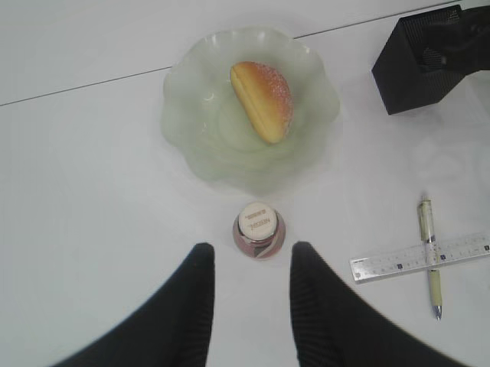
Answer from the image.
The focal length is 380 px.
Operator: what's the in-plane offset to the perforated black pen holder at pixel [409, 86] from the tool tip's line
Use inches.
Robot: 7.1 inches to the right and 0.3 inches up, then it's aligned.
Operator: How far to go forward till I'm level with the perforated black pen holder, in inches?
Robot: Something like 13.3 inches.
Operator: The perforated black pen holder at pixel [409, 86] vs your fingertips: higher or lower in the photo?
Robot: In the photo, the perforated black pen holder at pixel [409, 86] appears higher than the fingertips.
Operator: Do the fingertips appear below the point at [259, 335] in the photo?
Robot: No.
